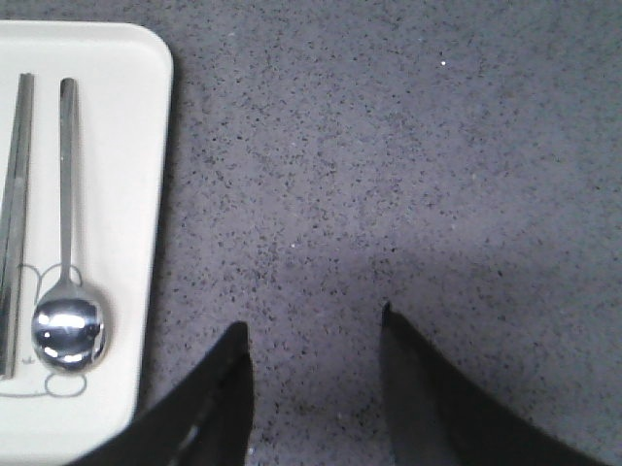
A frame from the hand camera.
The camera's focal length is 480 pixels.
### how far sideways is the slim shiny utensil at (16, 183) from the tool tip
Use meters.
The TCP must translate sideways to align with the slim shiny utensil at (16, 183), by 0.173m left.

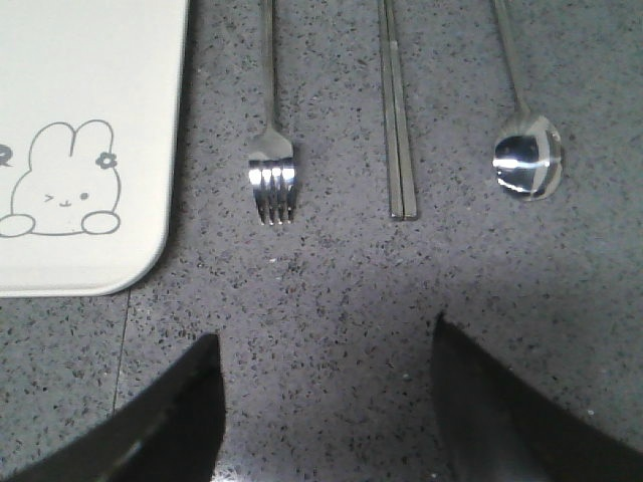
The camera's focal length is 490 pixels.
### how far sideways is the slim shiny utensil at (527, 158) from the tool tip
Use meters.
The TCP must translate sideways to align with the slim shiny utensil at (527, 158), by 0.106m right.

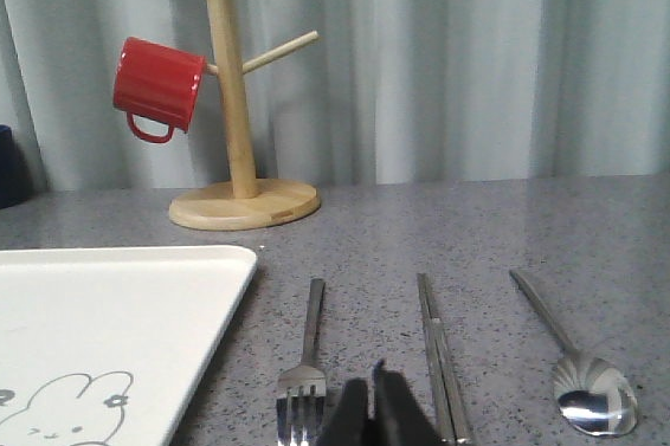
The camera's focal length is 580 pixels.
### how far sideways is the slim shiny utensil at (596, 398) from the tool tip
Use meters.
The TCP must translate sideways to align with the slim shiny utensil at (596, 398), by 0.103m right.

